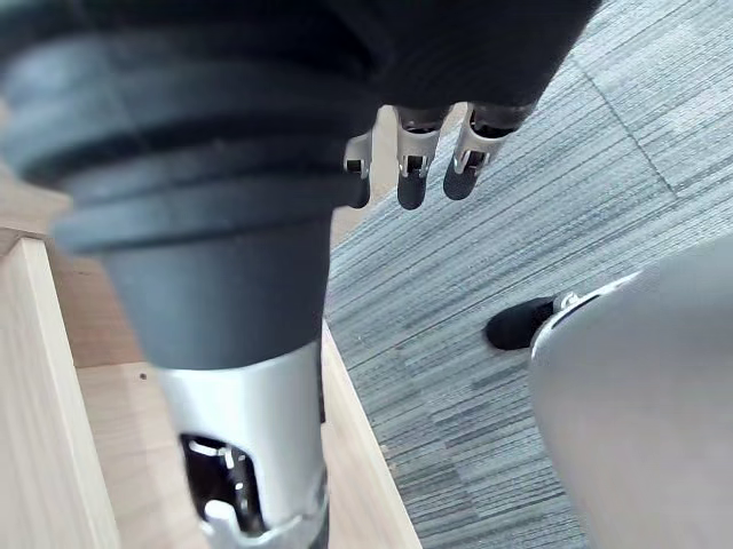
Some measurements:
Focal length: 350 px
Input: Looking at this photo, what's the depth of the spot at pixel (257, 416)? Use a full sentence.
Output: The camera is separated from the spot at pixel (257, 416) by 0.064 m.
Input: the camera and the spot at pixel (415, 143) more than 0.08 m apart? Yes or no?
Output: Yes.
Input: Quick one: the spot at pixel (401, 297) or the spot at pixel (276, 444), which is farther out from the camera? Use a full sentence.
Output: As for the spot at pixel (276, 444) and the spot at pixel (401, 297), the farther away is the spot at pixel (401, 297).
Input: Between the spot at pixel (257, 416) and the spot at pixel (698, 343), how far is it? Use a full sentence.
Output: A straight line from the spot at pixel (698, 343) to the spot at pixel (257, 416) would be 0.155 m long.
